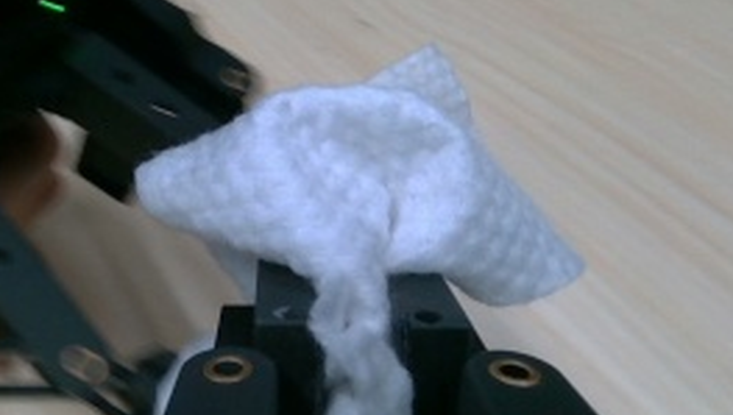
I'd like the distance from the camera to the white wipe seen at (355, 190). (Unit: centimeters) Depth: 8.9 centimeters.
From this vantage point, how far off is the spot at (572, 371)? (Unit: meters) The spot at (572, 371) sits about 0.184 meters away.
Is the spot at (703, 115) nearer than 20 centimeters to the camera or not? nope
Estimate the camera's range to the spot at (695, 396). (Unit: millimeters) Depth: 182 millimeters.
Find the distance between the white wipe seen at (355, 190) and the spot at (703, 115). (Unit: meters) Roughly 0.215 meters.
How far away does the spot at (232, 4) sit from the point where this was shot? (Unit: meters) The depth is 0.297 meters.
